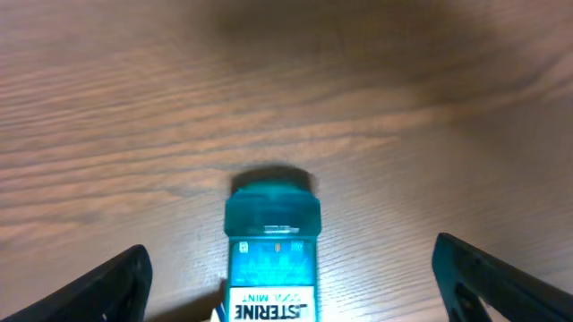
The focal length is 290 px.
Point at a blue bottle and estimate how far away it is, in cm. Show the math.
Pixel: (273, 205)
Opposite edges: (229, 244), (316, 244)
Apparent span = 316 − 229 = 87 px
Real span ≈ 6.7 cm
Depth = focal length × real span ÷ apparent span = 290 × 6.7 ÷ 87 = 22.3 cm
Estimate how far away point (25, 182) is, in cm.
24.4
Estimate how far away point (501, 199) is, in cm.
26.8
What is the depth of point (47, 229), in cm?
24.6
